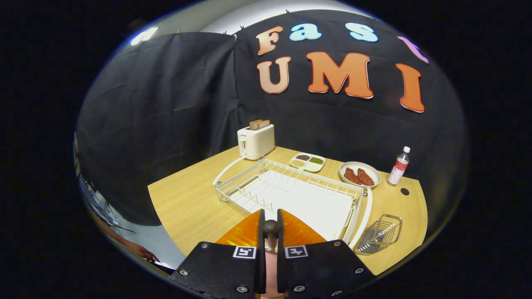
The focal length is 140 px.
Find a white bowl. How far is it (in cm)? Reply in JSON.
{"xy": [360, 174], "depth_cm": 47.7}
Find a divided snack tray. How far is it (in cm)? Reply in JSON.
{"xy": [307, 161], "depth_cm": 60.9}
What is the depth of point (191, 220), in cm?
30.3
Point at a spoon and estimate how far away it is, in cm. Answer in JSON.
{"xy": [270, 229], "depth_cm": 9.2}
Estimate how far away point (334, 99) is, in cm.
57.4
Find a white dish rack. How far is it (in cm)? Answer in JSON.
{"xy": [291, 191], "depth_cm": 43.3}
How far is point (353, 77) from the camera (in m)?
0.45
